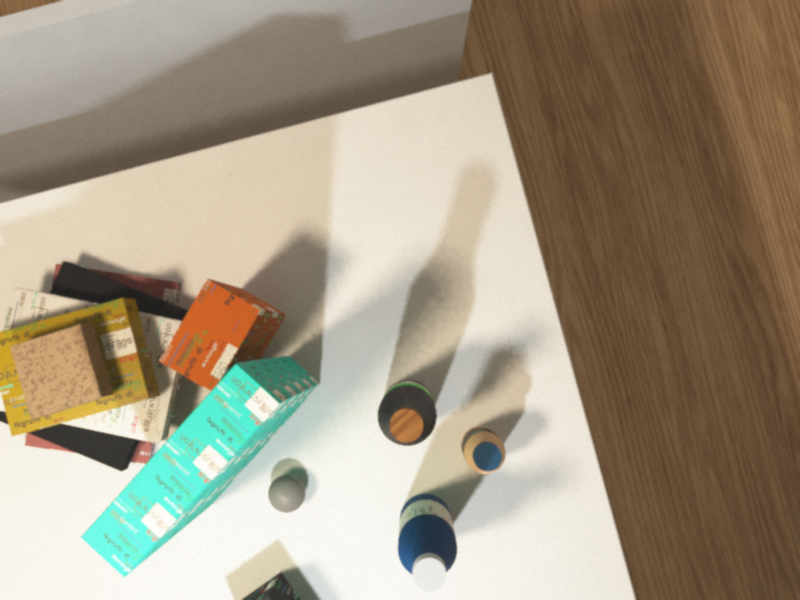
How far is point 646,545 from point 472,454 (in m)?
1.076

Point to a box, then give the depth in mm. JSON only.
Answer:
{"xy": [199, 460], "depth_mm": 691}

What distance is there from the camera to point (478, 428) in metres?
0.958

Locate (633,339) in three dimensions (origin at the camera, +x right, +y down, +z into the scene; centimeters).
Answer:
(50.6, 8.6, 182.6)

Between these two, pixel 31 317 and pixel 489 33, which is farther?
pixel 489 33

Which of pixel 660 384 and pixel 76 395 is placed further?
pixel 660 384

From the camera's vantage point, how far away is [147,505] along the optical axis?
69.0 cm

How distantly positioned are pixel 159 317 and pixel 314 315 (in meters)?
0.176

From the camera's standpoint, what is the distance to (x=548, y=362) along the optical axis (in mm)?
985

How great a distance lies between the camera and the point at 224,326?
0.828m

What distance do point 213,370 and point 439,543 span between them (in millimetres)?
276

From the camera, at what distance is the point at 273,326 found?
3.119ft

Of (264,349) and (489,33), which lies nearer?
(264,349)

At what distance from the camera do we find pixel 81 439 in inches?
37.59

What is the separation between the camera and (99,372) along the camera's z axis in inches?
34.25

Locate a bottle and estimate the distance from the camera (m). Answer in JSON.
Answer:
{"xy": [483, 450], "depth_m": 0.883}

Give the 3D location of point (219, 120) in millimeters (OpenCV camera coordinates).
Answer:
(-275, -274, 1284)

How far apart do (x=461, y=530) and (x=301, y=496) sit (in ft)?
0.624

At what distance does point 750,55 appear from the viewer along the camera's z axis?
1.850 meters
